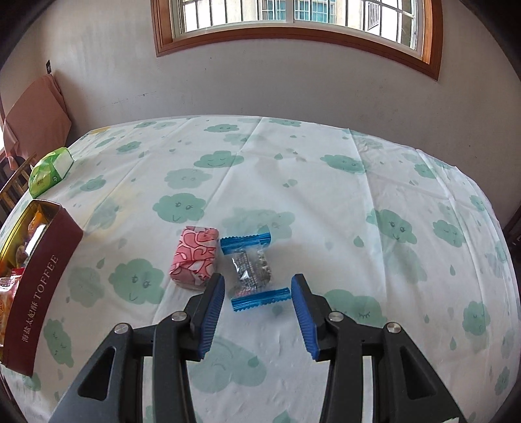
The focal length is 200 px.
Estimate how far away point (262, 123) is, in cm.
35.4
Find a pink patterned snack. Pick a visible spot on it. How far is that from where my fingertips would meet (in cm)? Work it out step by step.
Where the fingertips would meet: at (258, 279), depth ≈ 12.9 cm
Pink patterned snack: at (195, 257), depth ≈ 14.0 cm
Forward = object depth - fingertip depth = 14.0 - 12.9 = 1.1 cm
Right of the fingertips ≈ -4.5 cm
Down from the fingertips ≈ -1.3 cm
Total distance = √(forward² + right² + down²) = √(1.1² + (-4.5)² + (-1.3)²) = 4.8 cm
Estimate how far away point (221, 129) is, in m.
0.34
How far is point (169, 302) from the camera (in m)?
0.14
